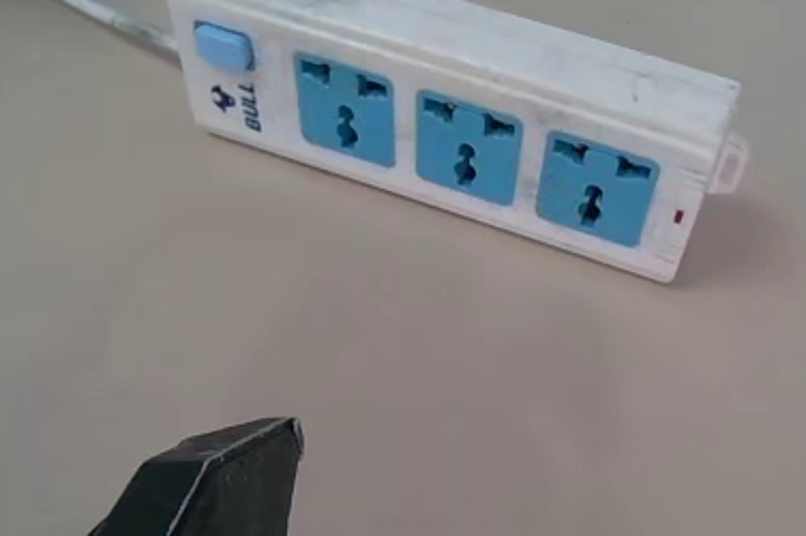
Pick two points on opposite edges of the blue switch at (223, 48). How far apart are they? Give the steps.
Real size ≈ 2.0 cm
Edge pixels: (195, 40), (255, 58)
Size in pixels = sqrt((255 - 195)^2 + (58 - 40)^2) = 63 px
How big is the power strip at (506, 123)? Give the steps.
Real size ≈ 18.7 cm
Edge pixels: (175, 25), (732, 191)
Size in pixels = sqrt((732 - 175)^2 + (191 - 25)^2) = 581 px
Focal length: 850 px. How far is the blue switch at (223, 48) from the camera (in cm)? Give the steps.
Depth = focal length * real size / size in pixels = 850 * 2.0 / 63 = 27.0 cm
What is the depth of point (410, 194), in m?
0.273
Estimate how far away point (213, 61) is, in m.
0.259
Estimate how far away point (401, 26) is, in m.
0.242
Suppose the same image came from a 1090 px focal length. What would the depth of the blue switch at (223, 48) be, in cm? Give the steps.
Depth = focal length * real size / size in pixels = 1090 * 2.0 / 63 = 34.6 cm
